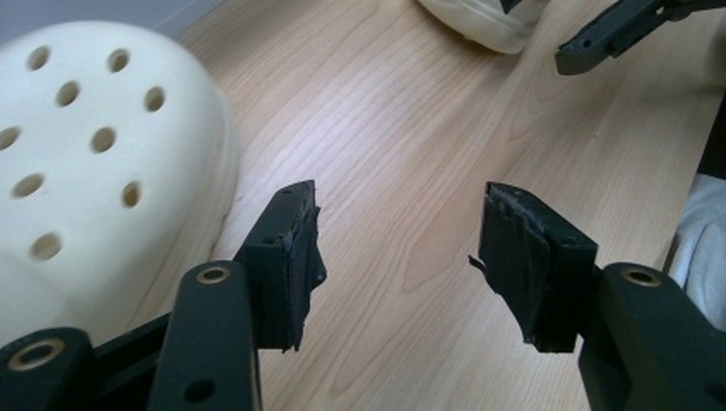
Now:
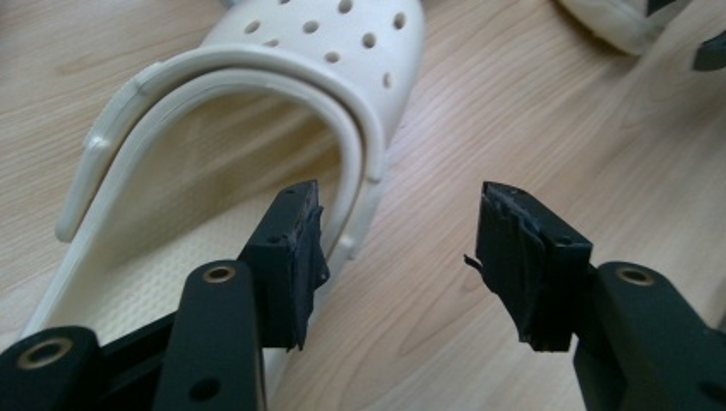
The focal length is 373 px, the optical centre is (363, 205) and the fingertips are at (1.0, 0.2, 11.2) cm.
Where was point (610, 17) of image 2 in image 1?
[472, 18]
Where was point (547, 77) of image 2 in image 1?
[418, 97]
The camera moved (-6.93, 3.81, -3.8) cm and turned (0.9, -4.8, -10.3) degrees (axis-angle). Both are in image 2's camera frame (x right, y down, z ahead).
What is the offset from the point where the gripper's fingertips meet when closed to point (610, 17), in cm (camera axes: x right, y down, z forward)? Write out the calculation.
Match in image 1: (472, 18)
Lens distortion: small
Corrected for the turn = (472, 18) rotated by (-0.9, 4.8, 10.3) degrees = (538, 45)
Disparity in x = 538 - 610 = -72 px
Pixels from centre = 538 - 363 = 175 px
Depth = (focal length * move right - pixels from centre * move ahead) / disparity = (373 * (-6.93) - 175 * (-3.8)) / (-72) = (-2584.89 - (-665)) / (-72) = -1919.89 / (-72) = 26.7 cm
Right of the camera ≈ 17.9 cm
Down from the camera ≈ -13.6 cm
From the fingertips = (right, down, depth) - fingertips = (17.9, -13.6, 26.7) - (1.0, 0.2, 11.2) = (16.9, -13.8, 15.5) cm
Between the fingers? no
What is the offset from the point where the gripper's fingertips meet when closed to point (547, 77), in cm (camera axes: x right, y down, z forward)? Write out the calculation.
Match in image 1: (418, 97)
Lens distortion: small
Corrected for the turn = (418, 97) rotated by (-0.9, 4.8, 10.3) degrees = (468, 116)
Disparity in x = 468 - 547 = -79 px
Pixels from centre = 468 - 363 = 105 px
Depth = (focal length * move right - pixels from centre * move ahead) / disparity = (373 * (-6.93) - 105 * (-3.8)) / (-79) = (-2584.89 - (-399)) / (-79) = -2185.89 / (-79) = 27.7 cm
Right of the camera = (x - centre x) * depth / focal length = (547 - 363) * 27.7 / 373 = 13.7 cm
Down from the camera = (y - centre y) * depth / focal length = (77 - 205) * 27.7 / 373 = -9.5 cm
From the fingertips = (right, down, depth) - fingertips = (13.7, -9.5, 27.7) - (1.0, 0.2, 11.2) = (12.7, -9.7, 16.5) cm
Between the fingers? no
